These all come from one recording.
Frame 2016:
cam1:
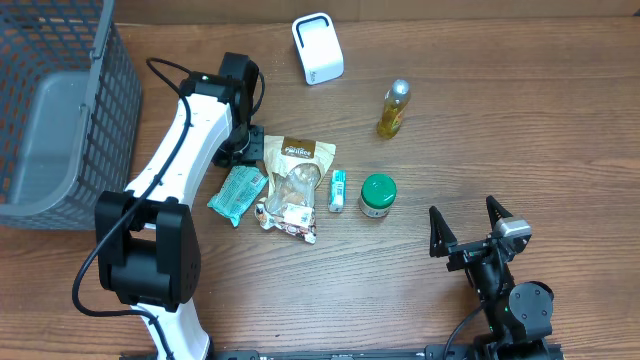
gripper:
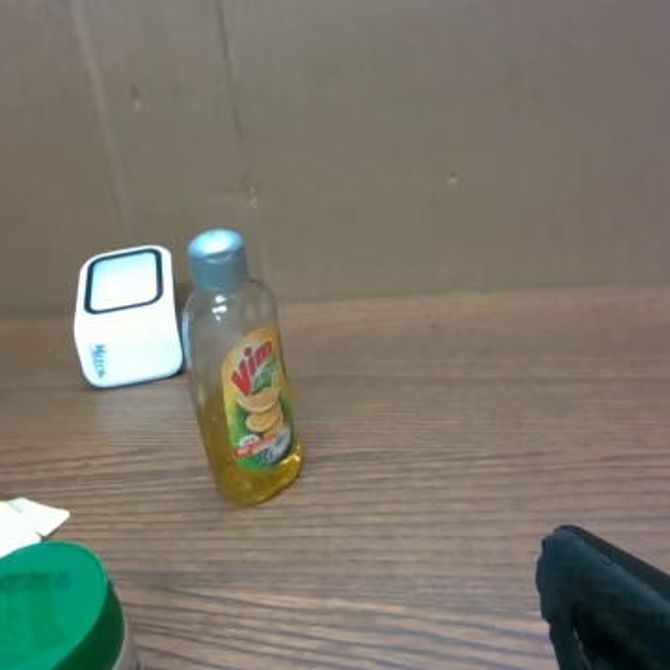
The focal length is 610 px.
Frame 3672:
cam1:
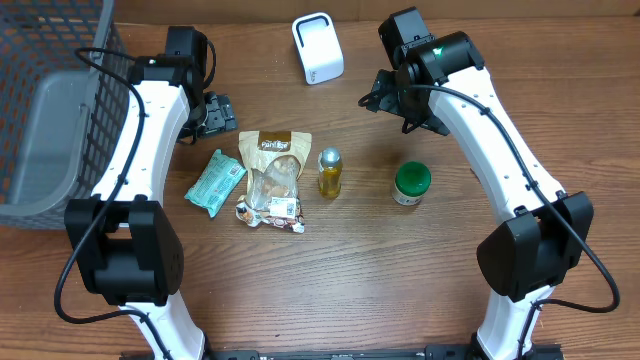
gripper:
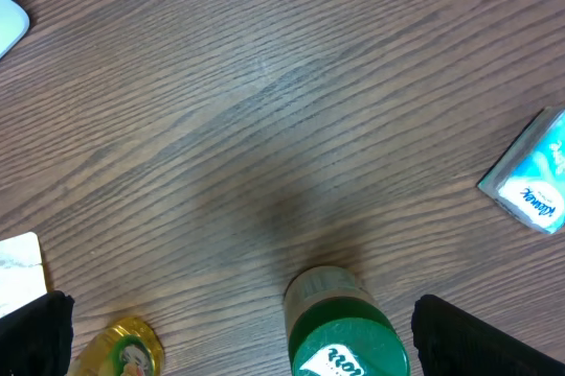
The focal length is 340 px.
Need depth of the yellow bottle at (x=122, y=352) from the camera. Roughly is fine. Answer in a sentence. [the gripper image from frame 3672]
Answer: The range from the camera to the yellow bottle at (x=122, y=352) is 9 inches.
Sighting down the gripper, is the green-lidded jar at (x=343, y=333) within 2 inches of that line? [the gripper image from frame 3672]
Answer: no
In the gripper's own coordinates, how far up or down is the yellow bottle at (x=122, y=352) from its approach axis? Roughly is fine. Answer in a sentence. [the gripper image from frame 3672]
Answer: The up/down offset of the yellow bottle at (x=122, y=352) from the tool axis, in the gripper's own frame, is 5 inches down.
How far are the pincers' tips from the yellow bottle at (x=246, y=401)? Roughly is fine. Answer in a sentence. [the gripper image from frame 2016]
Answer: From the fingertips, the distance to the yellow bottle at (x=246, y=401) comes to 10 inches.
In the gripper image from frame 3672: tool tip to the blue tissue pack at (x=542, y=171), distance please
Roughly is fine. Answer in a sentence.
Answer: The blue tissue pack at (x=542, y=171) is located 9 inches from the end effector's fingertips.
